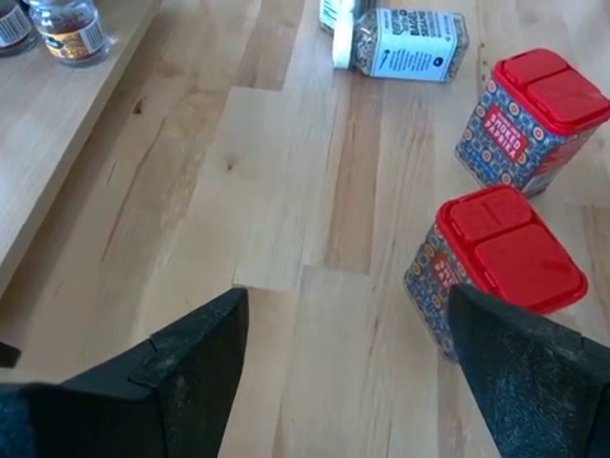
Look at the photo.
Sliding the red paprika tin near (542, 110) over to the small jar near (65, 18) would move it in the image in this vertical direction: up.
As the camera sees it, getting the small jar near (65, 18) to the red lid near (522, 269) takes a move of 10.2 inches to the right, 6.3 inches down and 3.4 inches back.
compared to the small jar, the red paprika tin near (542, 110) is more to the right in this shot.
